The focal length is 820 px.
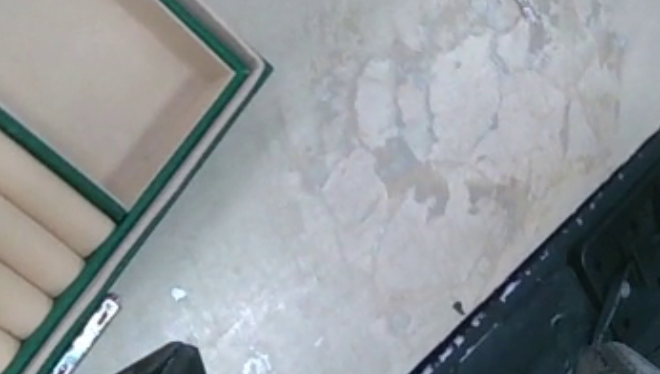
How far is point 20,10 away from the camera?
0.28 metres

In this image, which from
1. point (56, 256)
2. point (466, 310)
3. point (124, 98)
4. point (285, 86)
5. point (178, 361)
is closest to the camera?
point (178, 361)

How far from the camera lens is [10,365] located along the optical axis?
0.25m

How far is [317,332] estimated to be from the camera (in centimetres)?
36.4

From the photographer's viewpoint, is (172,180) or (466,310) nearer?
(172,180)

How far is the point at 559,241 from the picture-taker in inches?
17.50

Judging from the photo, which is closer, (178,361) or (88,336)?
(178,361)

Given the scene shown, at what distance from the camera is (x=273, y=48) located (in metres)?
0.37

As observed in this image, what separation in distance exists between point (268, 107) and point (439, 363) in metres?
0.15

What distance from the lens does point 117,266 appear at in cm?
26.2

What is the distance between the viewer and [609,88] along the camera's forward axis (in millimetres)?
485

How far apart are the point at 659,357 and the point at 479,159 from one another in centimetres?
17.4

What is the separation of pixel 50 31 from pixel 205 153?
62 millimetres

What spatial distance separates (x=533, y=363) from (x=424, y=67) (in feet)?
0.54

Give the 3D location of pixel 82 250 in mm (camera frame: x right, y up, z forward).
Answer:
(-74, -20, 263)

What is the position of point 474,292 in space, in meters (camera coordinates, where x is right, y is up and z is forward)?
(0.074, -0.054, 0.413)

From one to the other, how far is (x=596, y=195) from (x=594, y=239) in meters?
0.03

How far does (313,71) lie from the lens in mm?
377

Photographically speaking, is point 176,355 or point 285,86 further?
point 285,86

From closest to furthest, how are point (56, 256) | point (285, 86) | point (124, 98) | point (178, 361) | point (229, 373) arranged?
1. point (178, 361)
2. point (56, 256)
3. point (124, 98)
4. point (229, 373)
5. point (285, 86)

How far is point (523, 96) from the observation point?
446mm

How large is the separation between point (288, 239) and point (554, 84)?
0.633ft

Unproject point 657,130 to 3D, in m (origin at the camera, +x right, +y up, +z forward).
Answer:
(0.211, 0.036, 0.507)
